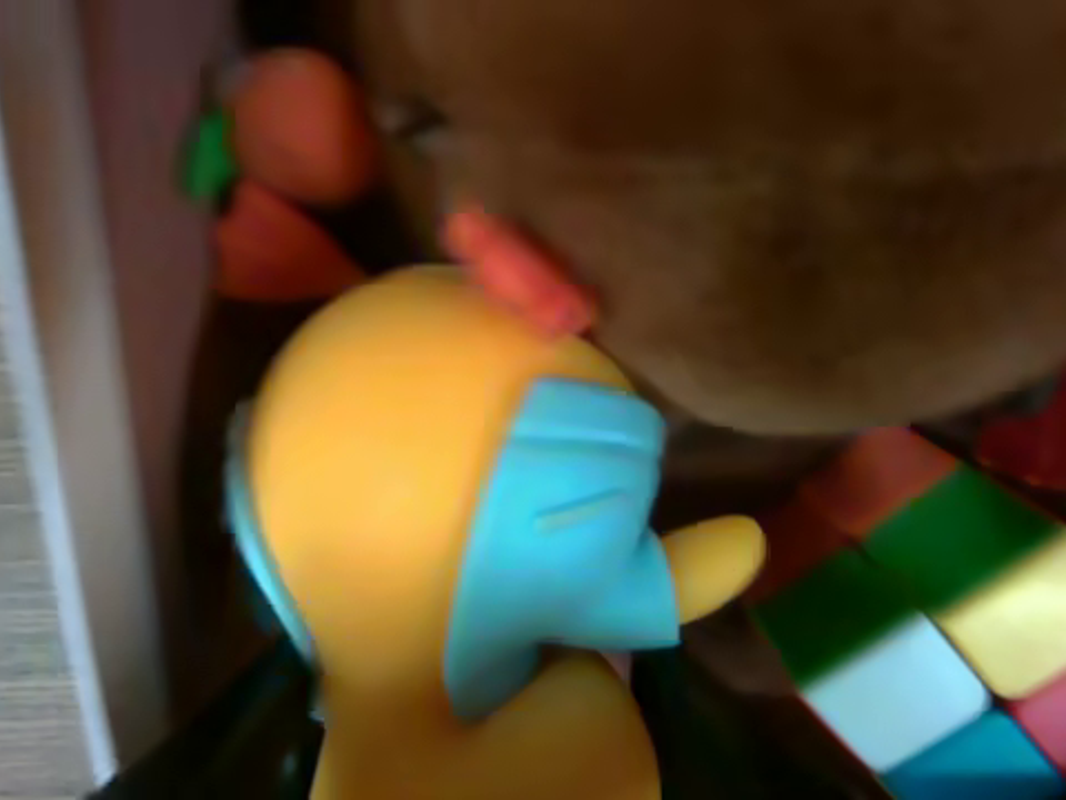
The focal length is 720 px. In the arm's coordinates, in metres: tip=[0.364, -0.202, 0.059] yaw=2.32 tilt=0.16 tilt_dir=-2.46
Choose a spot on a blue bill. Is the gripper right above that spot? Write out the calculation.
Blue bill: at (556, 530)
Spot straight below the gripper: (477, 656)
Gap right in the picture ≈ 0.008 m
Gap up in the picture ≈ 0.026 m
Picture right, in the arm's axes = (cos(yaw), sin(yaw)) = (cos(2.32), sin(2.32)) = (-0.681, 0.732)
Picture up, in the arm's axes = (-sin(yaw), cos(yaw)) = (-0.732, -0.681)
Move = gap right × picture right + gap up × picture up = 0.008 × (-0.681, 0.732) + 0.026 × (-0.732, -0.681) = (-0.024, -0.012) m
Target = tip + move = (0.364, -0.202) + (-0.024, -0.012) = (0.340, -0.214) m
Distance to move = √((-0.024)² + (-0.012)²) = 0.027 m
Lined up (within 0.02 m)? 0.027 ≥ 0.02, so no
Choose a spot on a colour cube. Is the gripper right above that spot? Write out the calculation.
Colour cube: at (960, 612)
Spot straight below the gripper: (477, 656)
Gap right in the picture ≈ 0.078 m
Gap up in the picture ≈ -0.006 m, ignoring height (the point only appears above the landing spot because of the viewpoint)
Picture right, in the arm's axes = (cos(yaw), sin(yaw)) = (cos(2.32), sin(2.32)) = (-0.681, 0.732)
Picture up, in the arm's axes = (-sin(yaw), cos(yaw)) = (-0.732, -0.681)
Move = gap right × picture right + gap up × picture up = 0.078 × (-0.681, 0.732) + (-0.006) × (-0.732, -0.681) = (-0.049, 0.061) m
Target = tip + move = (0.364, -0.202) + (-0.049, 0.061) = (0.315, -0.141) m
Distance to move = √((-0.049)² + 0.061²) = 0.078 m
Lined up (within 0.02 m)? 0.078 ≥ 0.02, so no
